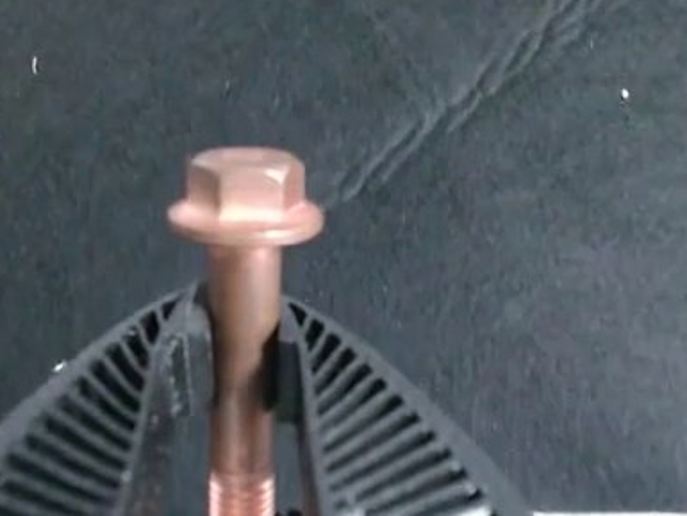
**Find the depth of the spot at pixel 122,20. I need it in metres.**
0.314

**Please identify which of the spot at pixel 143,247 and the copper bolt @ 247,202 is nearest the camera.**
copper bolt @ 247,202

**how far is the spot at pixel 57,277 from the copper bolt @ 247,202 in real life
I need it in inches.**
7.3

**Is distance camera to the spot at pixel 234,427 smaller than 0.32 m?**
yep

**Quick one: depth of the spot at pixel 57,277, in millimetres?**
281

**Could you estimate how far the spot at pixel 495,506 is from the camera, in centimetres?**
8.9

